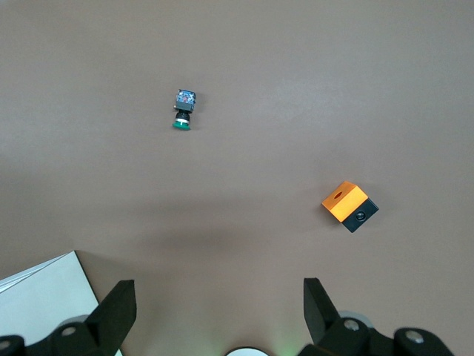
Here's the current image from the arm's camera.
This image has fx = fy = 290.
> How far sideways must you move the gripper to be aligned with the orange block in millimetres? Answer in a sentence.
The sideways correction needed to align the end effector with the orange block is 226 millimeters right.
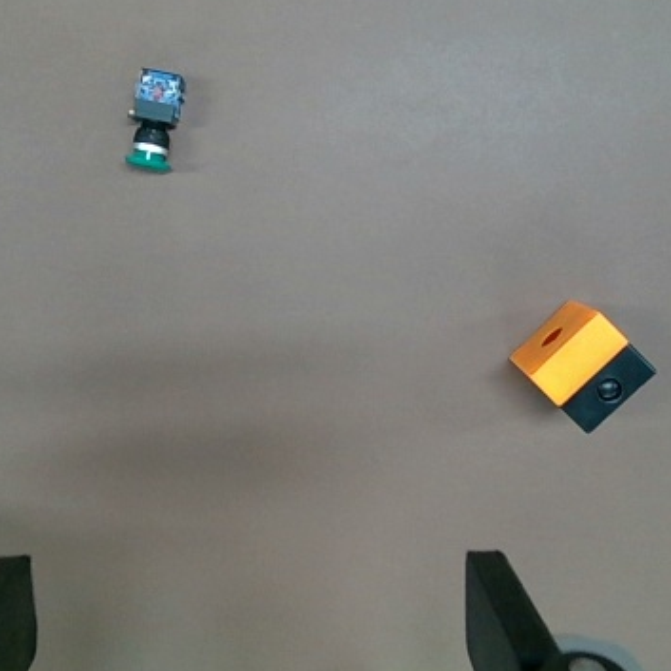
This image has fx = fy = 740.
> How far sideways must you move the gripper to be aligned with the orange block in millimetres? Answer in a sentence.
The sideways correction needed to align the end effector with the orange block is 222 millimeters right.
